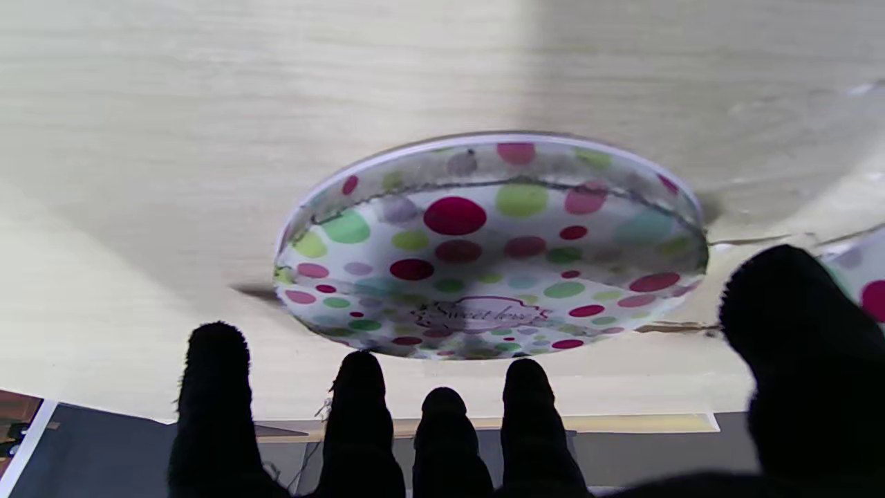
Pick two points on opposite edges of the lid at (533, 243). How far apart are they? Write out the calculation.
Physical size ~ 11.1 cm
Opposite edges: (274, 257), (706, 234)
Size in pixels = sqrt((706 - 274)**2 + (257 - 234)**2) = 433 px
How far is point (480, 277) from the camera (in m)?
0.09
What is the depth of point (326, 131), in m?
0.08
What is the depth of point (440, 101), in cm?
7.2
